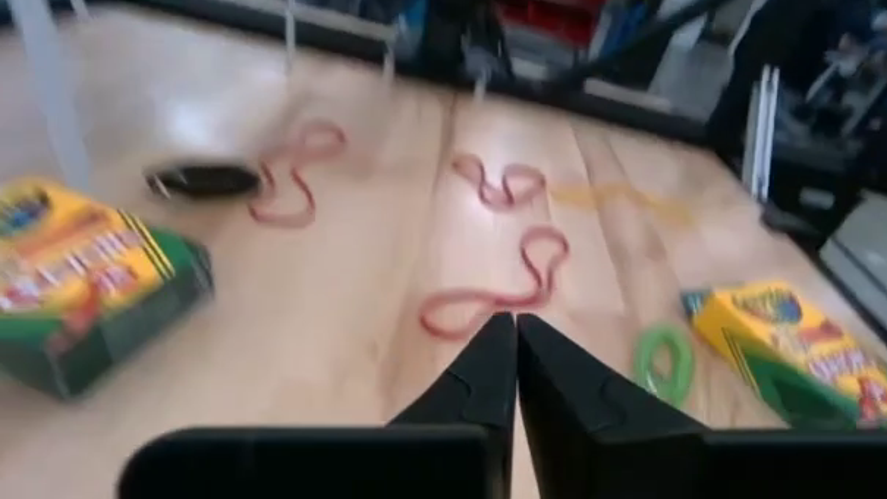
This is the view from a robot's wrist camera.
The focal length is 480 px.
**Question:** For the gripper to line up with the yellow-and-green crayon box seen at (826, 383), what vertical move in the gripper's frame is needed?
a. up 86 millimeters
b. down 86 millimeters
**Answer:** b. down 86 millimeters

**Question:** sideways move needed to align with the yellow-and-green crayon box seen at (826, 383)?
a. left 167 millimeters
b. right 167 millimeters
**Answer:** b. right 167 millimeters

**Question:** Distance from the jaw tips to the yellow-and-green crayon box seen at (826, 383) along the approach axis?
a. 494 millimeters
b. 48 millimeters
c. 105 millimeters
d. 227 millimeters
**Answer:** c. 105 millimeters

